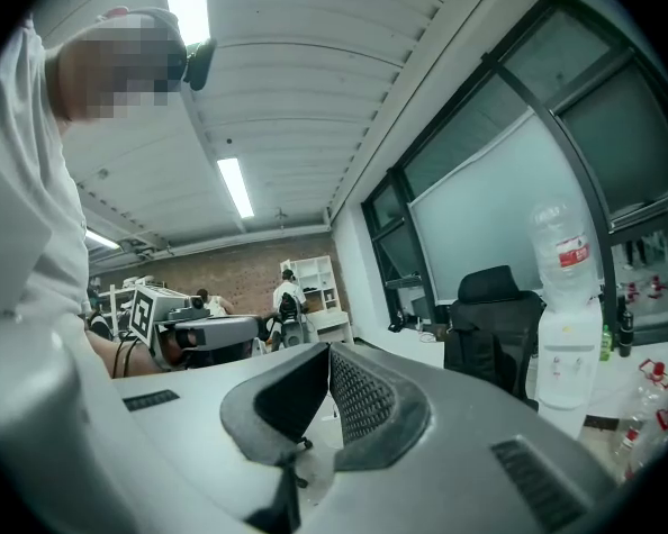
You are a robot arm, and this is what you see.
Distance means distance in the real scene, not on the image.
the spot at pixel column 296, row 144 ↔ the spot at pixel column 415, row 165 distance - 1.48 metres.
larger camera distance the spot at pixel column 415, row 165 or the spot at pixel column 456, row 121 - The spot at pixel column 415, row 165.
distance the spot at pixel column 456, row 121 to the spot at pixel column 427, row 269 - 1.62 metres.
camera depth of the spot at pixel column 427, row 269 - 1.89 metres.
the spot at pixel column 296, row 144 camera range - 1.71 metres.
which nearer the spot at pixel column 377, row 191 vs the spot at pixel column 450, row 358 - The spot at pixel column 450, row 358.
